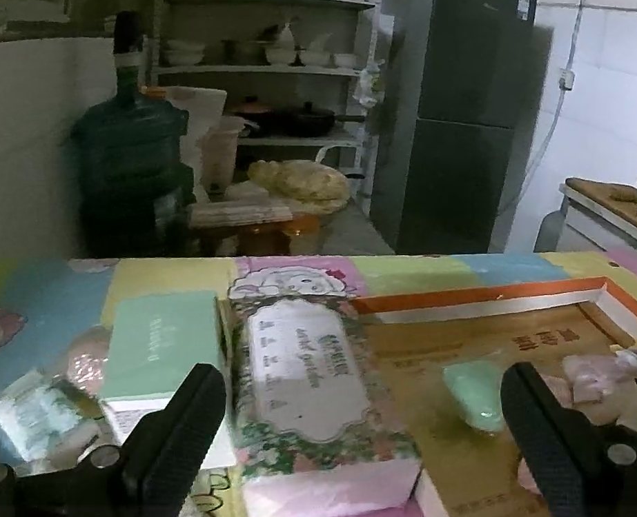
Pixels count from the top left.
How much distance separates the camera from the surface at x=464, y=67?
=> It's 173.0 centimetres away.
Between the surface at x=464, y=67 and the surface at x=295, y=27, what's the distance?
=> The distance is about 86.6 centimetres.
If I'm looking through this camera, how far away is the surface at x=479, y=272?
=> Approximately 45.6 centimetres.
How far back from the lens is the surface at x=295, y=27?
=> I'd say 191.2 centimetres.
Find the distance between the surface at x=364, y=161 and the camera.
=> Somewhere near 227.9 centimetres.
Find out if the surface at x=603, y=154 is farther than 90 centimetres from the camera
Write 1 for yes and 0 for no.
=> 1
